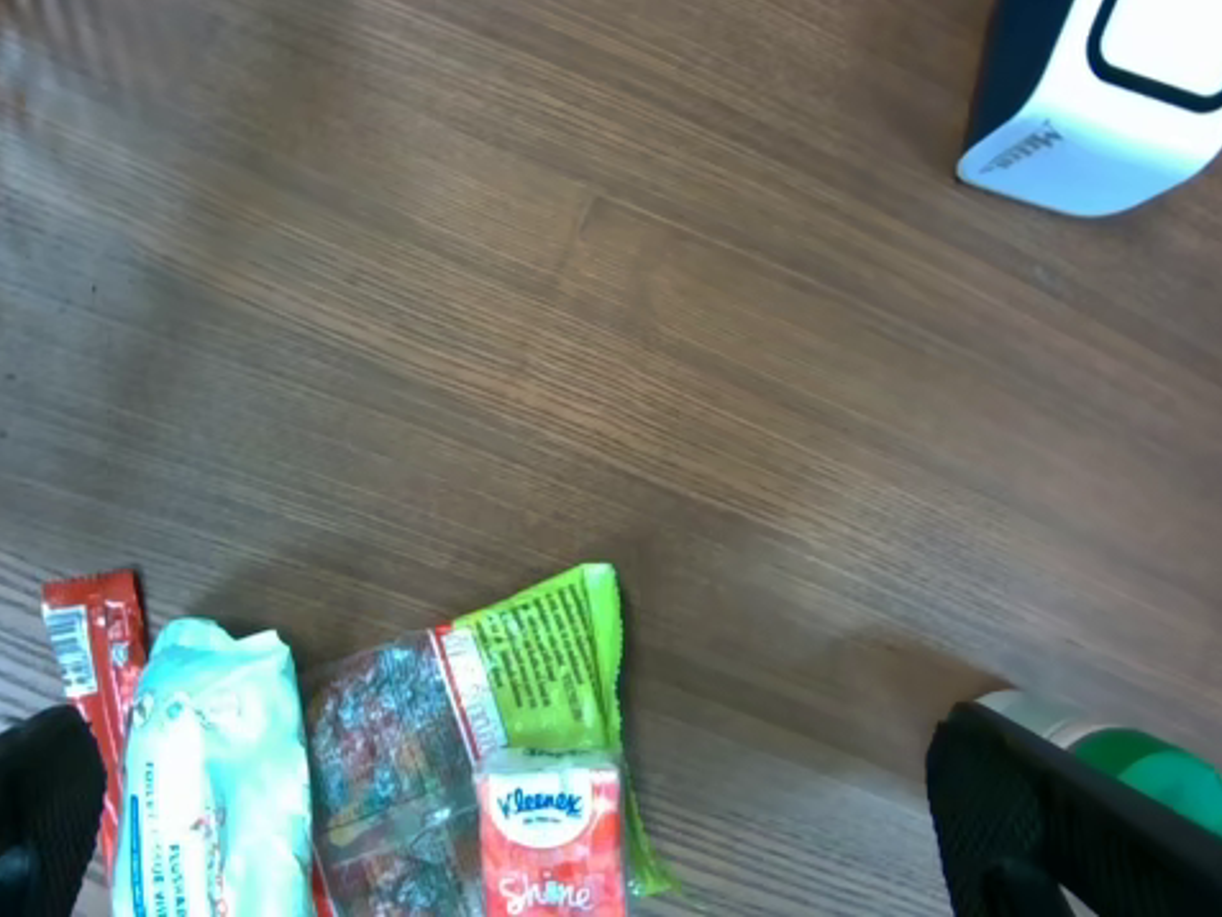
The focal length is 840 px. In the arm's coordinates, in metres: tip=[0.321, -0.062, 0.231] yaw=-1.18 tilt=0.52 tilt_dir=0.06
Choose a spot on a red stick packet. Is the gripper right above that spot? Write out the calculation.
Red stick packet: pixel (93, 605)
Going straight down, the gripper lands at: (408, 557)
Error right in the picture ≈ -0.118 m
Error up in the picture ≈ -0.016 m
Picture right, in the arm's axes = (cos(yaw), sin(yaw)) = (cos(-1.18), sin(-1.18)) = (0.381, -0.925)
Picture up, in the arm's axes = (-sin(yaw), cos(yaw)) = (0.925, 0.381)
Move = error right × picture right + error up × picture up = -0.118 × (0.381, -0.925) + (-0.016) × (0.925, 0.381) = (-0.060, 0.103) m
Target = tip + move = (0.321, -0.062) + (-0.060, 0.103) = (0.261, 0.041) m
Length of the move = √((-0.060)² + 0.103²) = 0.119 m
Lined up (within 0.02 m)? 0.119 ≥ 0.02, so no
